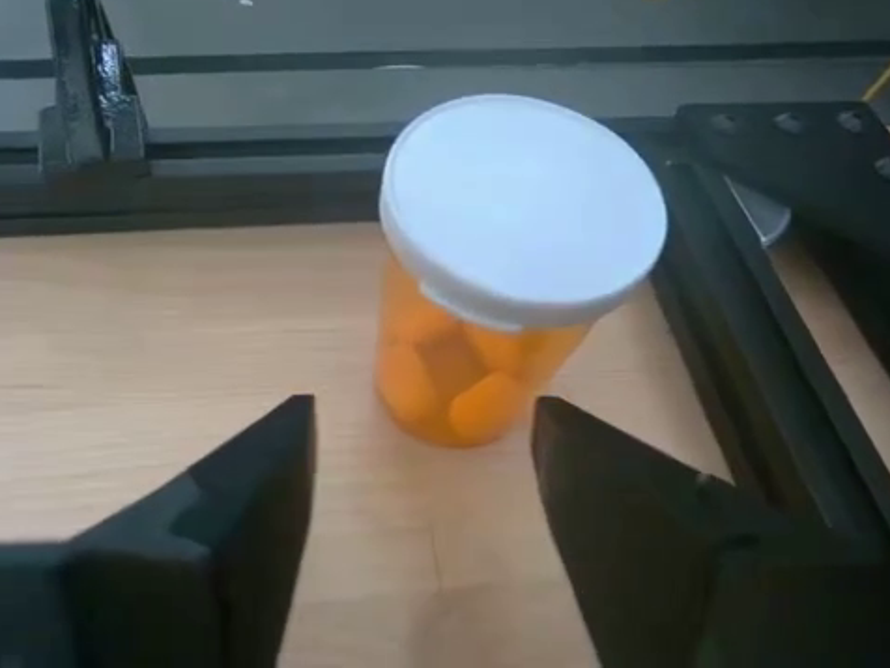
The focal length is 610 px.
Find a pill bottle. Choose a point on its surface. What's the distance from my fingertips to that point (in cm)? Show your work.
Where the fingertips would meet: at (428, 433), depth ≈ 10.9 cm
Pill bottle: at (524, 212), depth ≈ 9.8 cm
Ahead = object depth − fingertip depth = 9.8 − 10.9 = -1.1 cm
Right of the fingertips ≈ 1.5 cm
Down from the fingertips ≈ -3.8 cm
Total distance = √(ahead² + right² + down²) = √((-1.1)² + 1.5² + (-3.8)²) = 4.2 cm
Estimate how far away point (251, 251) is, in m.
0.171
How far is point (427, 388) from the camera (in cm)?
12.2
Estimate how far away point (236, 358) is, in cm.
15.3
